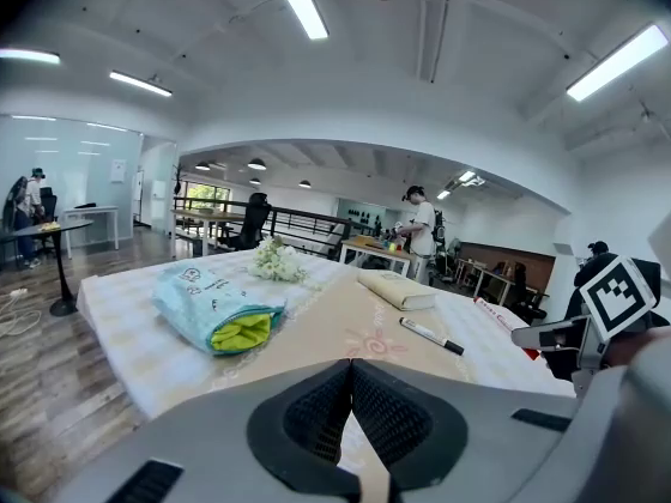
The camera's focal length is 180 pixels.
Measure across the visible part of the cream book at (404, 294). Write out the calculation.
True span ≈ 25.8 cm
Opposite edges: (358, 274), (432, 306)
Span in pixels = √((432 − 358)² + (306 − 274)²) = 81 px
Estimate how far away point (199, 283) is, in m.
0.229
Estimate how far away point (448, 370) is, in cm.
25.3
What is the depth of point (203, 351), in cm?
18.5
